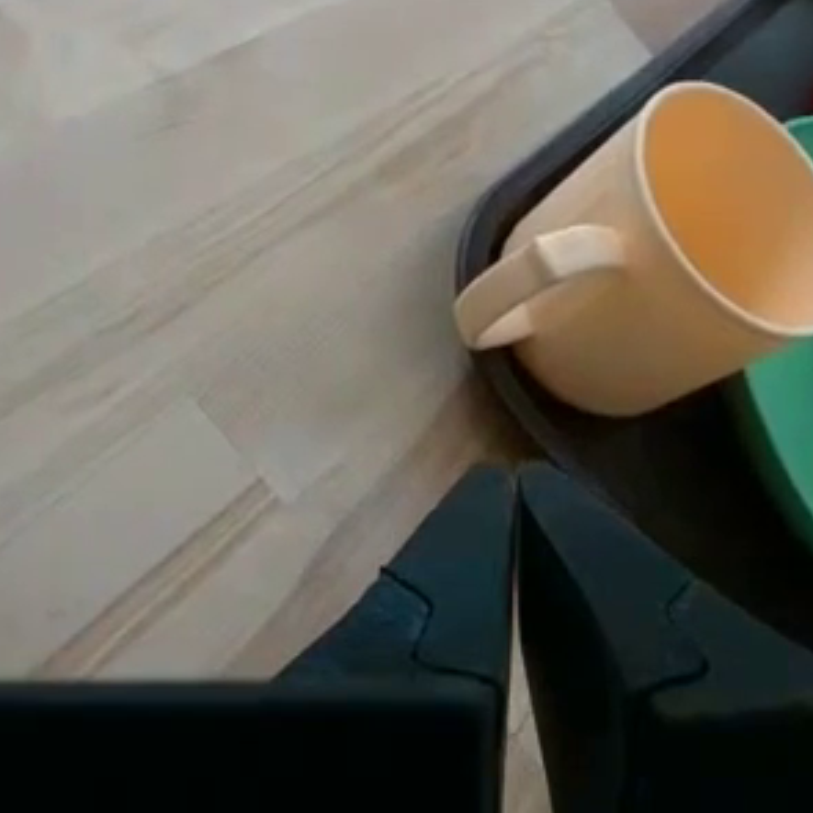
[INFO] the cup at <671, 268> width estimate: 0.078 m.
